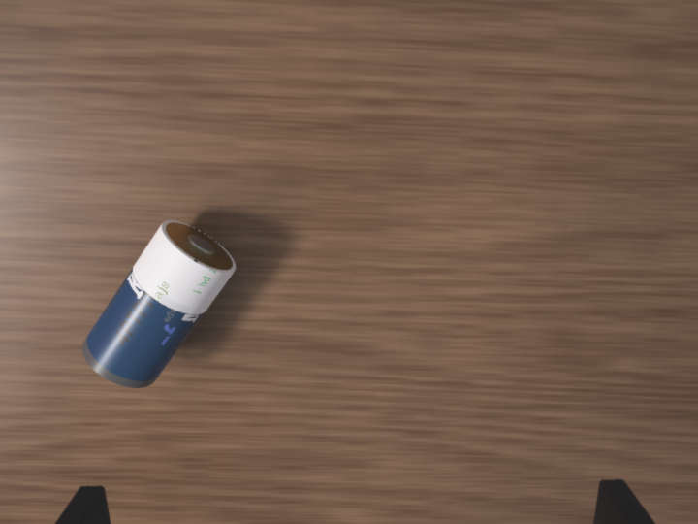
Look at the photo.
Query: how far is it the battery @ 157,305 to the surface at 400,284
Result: About 10.1 centimeters
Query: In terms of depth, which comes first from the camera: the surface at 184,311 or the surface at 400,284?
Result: The surface at 184,311
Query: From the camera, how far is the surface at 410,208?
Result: About 22.5 centimeters
